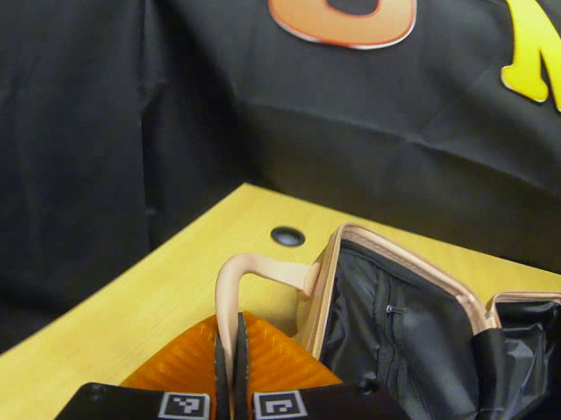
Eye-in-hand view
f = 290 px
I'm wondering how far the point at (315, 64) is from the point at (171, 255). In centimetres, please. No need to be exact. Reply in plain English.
About 39 cm.
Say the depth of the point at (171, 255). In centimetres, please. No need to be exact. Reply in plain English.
The point at (171, 255) sits about 30 cm away.
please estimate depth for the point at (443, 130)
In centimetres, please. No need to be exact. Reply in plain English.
The depth is 40 cm.
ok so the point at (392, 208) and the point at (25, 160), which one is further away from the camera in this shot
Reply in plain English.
It would be the point at (392, 208).
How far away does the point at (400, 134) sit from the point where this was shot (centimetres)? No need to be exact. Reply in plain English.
Its depth is about 43 cm.
